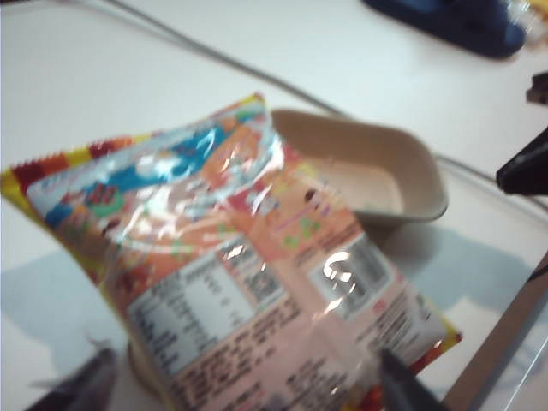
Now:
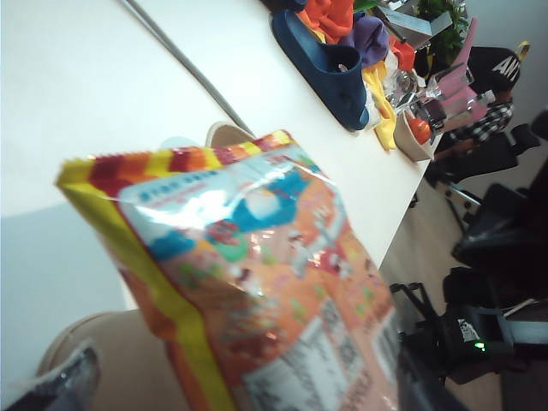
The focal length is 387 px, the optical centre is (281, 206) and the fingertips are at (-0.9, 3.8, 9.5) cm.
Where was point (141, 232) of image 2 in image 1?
[40, 210]
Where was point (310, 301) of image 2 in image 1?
[204, 240]
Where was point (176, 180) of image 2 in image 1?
[80, 165]
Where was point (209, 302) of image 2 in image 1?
[95, 253]
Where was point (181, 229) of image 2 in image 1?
[65, 201]
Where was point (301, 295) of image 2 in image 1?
[190, 236]
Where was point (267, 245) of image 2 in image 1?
[152, 198]
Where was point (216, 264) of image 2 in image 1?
[87, 221]
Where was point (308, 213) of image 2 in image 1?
[220, 161]
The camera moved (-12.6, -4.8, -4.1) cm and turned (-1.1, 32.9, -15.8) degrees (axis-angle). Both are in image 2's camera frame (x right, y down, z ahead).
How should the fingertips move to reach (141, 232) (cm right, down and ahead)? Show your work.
In image 1: (40, 210)
Lens distortion: small
Without the rotation = (40, 210) rotated by (1.1, -32.9, 15.8) degrees = (-515, 21)
Disparity in x = -515 - 141 = -656 px
Pixels from centre = -515 - 281 = -796 px
Depth = (focal length * move right - pixels from centre * move ahead) / disparity = (387 * (-12.6) - (-796) * (-4.1)) / (-656) = (-4876.2 - 3263.6) / (-656) = -8139.8 / (-656) = 12.4 cm
Right of the camera = (x - centre x) * depth / focal length = (141 - 281) * 12.4 / 387 = -4.5 cm
Down from the camera = (y - centre y) * depth / focal length = (232 - 206) * 12.4 / 387 = 0.8 cm
From the fingertips = (right, down, depth) - fingertips = (-4.5, 0.8, 12.4) - (-0.9, 3.8, 9.5) = (-3.6, -3.0, 2.9) cm
Between the fingers? no
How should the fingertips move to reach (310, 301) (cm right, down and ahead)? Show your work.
In image 1: (204, 240)
Lens distortion: small
Without the rotation = (204, 240) rotated by (1.1, -32.9, 15.8) degrees = (-100, 174)
Disparity in x = -100 - 310 = -410 px
Pixels from centre = -100 - 281 = -381 px
Depth = (focal length * move right - pixels from centre * move ahead) / disparity = (387 * (-12.6) - (-381) * (-4.1)) / (-410) = (-4876.2 - 1562.1) / (-410) = -6438.3 / (-410) = 15.7 cm
Right of the camera = (x - centre x) * depth / focal length = (310 - 281) * 15.7 / 387 = 1.2 cm
Down from the camera = (y - centre y) * depth / focal length = (301 - 206) * 15.7 / 387 = 3.9 cm
From the fingertips = (right, down, depth) - fingertips = (1.2, 3.9, 15.7) - (-0.9, 3.8, 9.5) = (2.1, 0.1, 6.2) cm
Between the fingers? no
